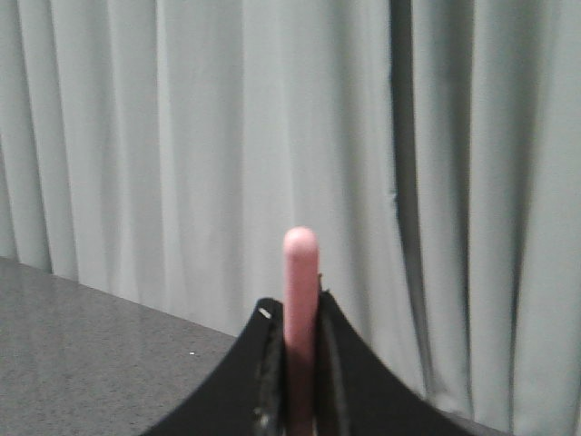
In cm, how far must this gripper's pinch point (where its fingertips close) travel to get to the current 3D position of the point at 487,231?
51.1

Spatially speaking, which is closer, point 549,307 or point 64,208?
point 549,307

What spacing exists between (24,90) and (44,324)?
0.55m

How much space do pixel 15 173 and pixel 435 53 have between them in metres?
1.00

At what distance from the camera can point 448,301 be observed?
1.994 ft

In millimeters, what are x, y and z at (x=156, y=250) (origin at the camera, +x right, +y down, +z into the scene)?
(-263, 86, 901)

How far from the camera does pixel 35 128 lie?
1003 mm

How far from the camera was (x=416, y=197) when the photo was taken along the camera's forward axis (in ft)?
2.01

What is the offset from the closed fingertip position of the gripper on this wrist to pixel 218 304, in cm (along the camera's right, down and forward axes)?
(-13.3, 15.1, 72.6)

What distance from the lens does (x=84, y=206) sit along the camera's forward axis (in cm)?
98.9

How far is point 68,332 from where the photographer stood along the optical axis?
0.85 meters

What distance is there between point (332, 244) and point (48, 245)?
809 mm

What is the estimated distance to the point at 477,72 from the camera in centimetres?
52.6

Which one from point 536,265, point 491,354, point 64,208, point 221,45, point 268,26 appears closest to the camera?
point 536,265

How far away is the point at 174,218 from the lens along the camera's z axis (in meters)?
0.85

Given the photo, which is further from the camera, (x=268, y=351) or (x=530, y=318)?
(x=530, y=318)

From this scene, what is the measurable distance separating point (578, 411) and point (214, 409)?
0.66 m

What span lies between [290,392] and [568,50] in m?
0.54

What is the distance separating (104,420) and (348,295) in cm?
38.7

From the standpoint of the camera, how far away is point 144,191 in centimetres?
88.2

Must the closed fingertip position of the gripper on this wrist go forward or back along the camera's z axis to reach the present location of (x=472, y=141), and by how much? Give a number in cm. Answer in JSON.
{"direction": "forward", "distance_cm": 43.3}

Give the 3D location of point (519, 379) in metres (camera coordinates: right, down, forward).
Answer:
(0.304, 0.225, 0.591)

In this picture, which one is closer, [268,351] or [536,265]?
[268,351]

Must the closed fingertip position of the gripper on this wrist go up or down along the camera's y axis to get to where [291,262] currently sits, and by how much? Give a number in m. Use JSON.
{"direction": "up", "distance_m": 0.021}

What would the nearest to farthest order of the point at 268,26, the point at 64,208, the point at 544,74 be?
the point at 544,74 < the point at 268,26 < the point at 64,208

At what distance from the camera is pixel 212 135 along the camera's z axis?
76.1 centimetres

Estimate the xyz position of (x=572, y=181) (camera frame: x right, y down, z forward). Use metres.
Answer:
(0.321, -0.030, 0.508)
